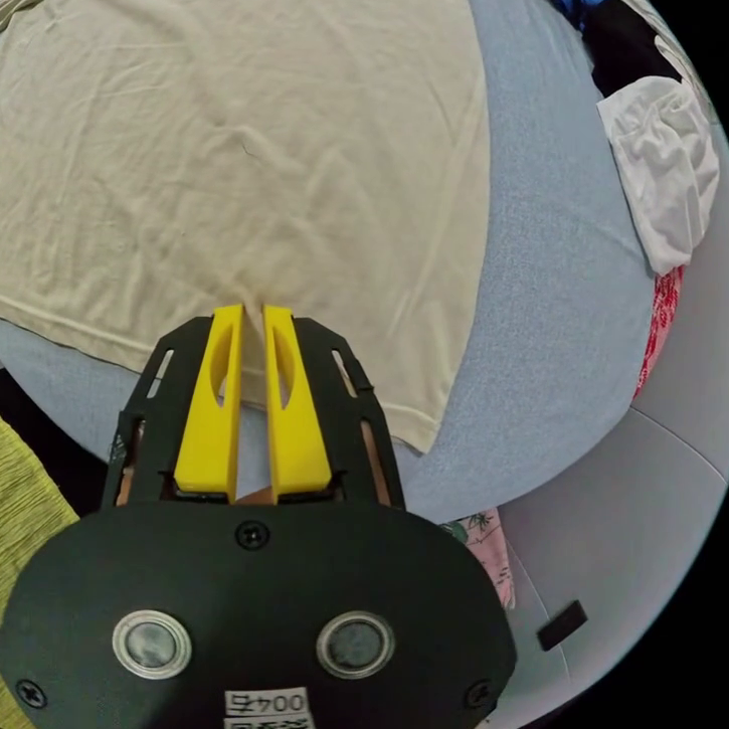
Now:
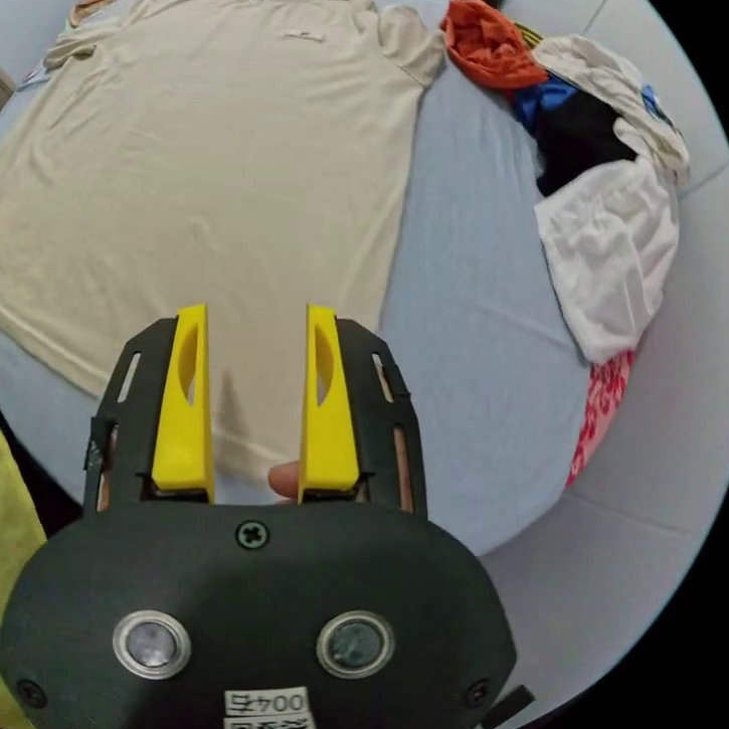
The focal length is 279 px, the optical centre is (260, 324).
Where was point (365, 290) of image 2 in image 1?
[471, 192]
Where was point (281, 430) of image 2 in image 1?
[392, 373]
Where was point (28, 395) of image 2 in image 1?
[78, 391]
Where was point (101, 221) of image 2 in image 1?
[108, 161]
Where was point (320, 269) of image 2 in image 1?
[413, 172]
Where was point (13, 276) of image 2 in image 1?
[18, 261]
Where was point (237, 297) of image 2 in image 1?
[319, 218]
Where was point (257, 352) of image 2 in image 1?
[356, 285]
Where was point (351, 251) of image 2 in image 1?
[443, 148]
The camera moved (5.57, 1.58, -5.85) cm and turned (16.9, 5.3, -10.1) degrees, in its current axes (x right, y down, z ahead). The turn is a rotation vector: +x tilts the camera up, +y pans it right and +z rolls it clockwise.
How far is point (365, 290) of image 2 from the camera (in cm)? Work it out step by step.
Match in image 1: (471, 192)
Lens distortion: too large to triangulate
Estimated depth ≈ 26.8 cm
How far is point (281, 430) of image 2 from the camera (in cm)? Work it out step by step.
Match in image 1: (392, 373)
Lens distortion: too large to triangulate
Estimated depth ≈ 25.7 cm
